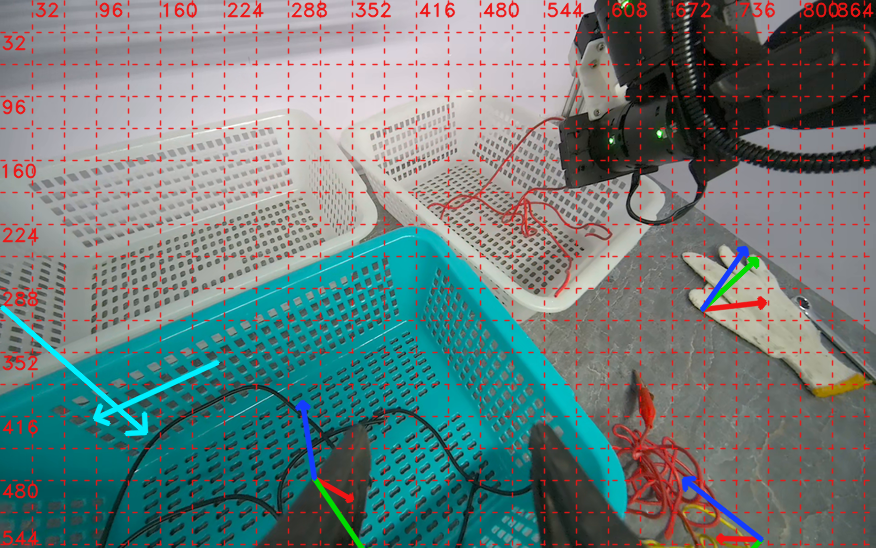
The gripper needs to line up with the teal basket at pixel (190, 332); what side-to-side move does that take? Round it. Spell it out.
left: nineteen centimetres
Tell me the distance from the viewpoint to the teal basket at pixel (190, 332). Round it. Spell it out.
twenty-three centimetres
